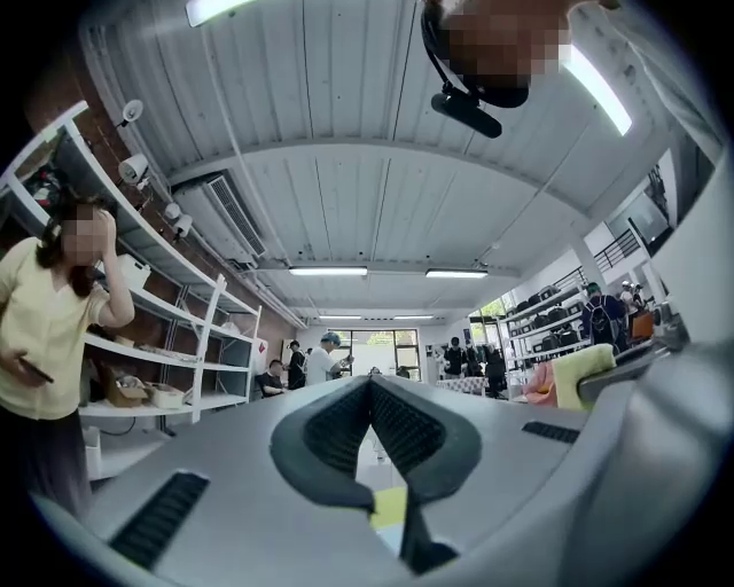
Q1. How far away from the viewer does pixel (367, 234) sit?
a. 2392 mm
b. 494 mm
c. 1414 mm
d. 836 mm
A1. a. 2392 mm

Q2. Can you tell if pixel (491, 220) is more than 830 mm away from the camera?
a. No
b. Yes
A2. b. Yes

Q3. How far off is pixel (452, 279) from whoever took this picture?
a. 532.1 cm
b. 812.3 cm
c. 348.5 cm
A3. c. 348.5 cm

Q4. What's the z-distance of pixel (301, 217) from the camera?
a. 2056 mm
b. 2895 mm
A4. a. 2056 mm

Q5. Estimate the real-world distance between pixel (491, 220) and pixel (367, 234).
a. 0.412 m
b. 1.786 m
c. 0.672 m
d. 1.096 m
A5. b. 1.786 m

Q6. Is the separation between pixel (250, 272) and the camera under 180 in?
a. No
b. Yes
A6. b. Yes

